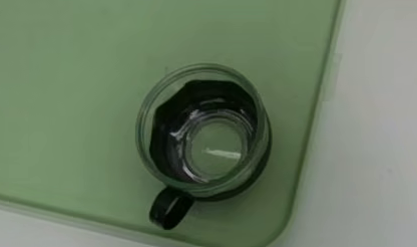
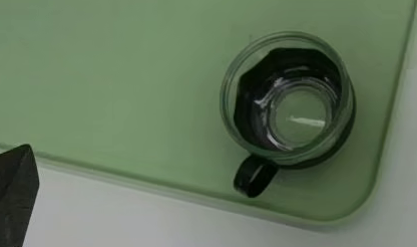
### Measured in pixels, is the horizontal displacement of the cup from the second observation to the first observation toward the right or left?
Left.

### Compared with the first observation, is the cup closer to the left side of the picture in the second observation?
No.

